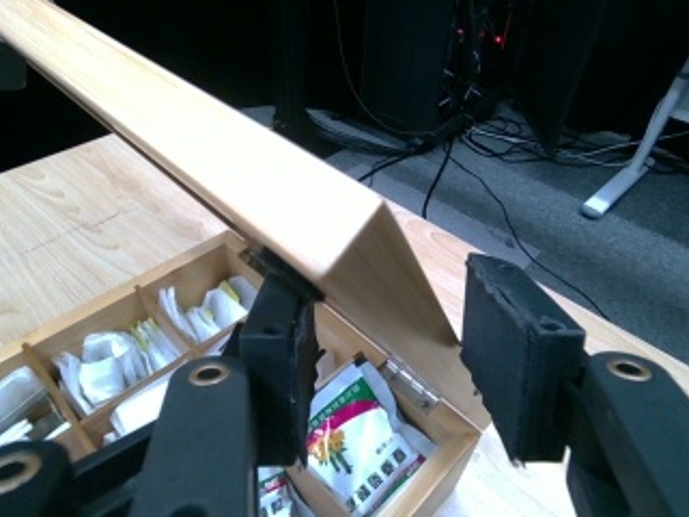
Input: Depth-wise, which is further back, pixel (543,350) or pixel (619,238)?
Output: Pixel (619,238).
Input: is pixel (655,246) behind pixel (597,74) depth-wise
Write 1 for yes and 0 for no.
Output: 0
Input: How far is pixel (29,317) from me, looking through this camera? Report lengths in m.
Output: About 0.38 m.
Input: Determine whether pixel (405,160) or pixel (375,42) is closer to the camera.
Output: Pixel (375,42).
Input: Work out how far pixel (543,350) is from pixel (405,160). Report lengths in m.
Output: About 1.78 m.
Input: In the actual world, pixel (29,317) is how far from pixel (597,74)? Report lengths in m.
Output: About 2.00 m.
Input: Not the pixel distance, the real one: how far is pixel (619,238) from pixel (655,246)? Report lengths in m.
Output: About 0.11 m.
